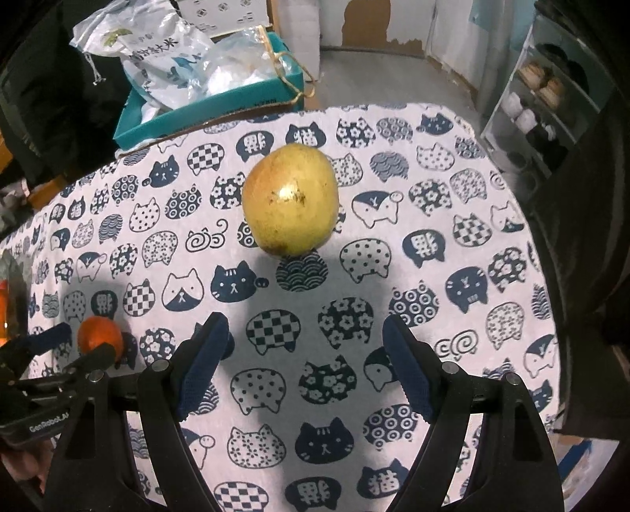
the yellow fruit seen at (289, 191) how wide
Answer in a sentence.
For the yellow fruit seen at (289, 191), the width is 6.6 centimeters.
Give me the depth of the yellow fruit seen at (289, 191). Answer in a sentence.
The camera sees the yellow fruit seen at (289, 191) at a depth of 14.6 centimeters.
